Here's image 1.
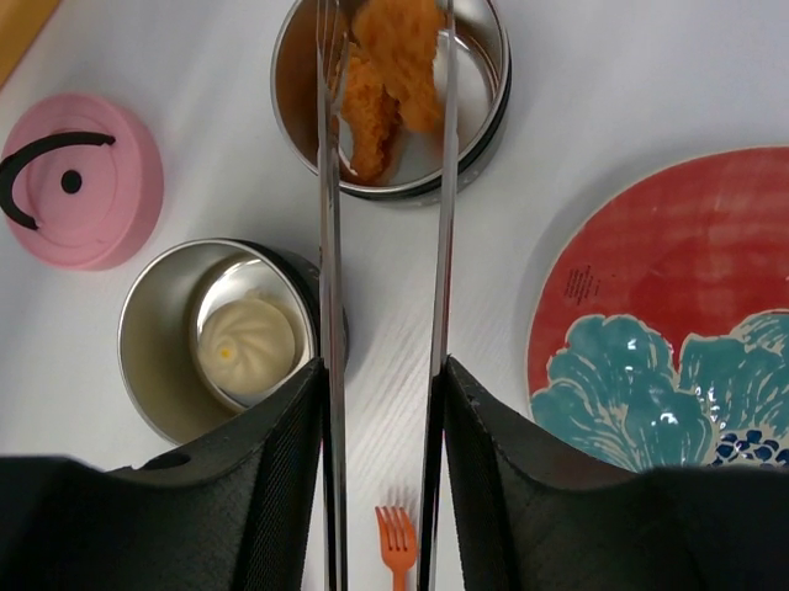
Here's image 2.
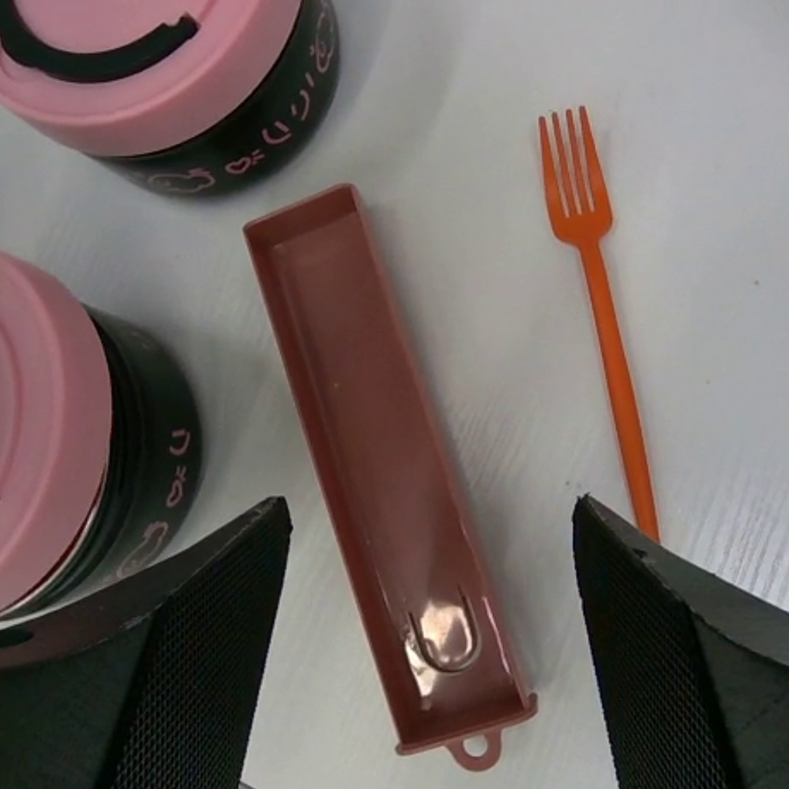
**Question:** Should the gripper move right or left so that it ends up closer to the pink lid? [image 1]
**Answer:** left

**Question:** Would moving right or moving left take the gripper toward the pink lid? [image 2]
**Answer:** left

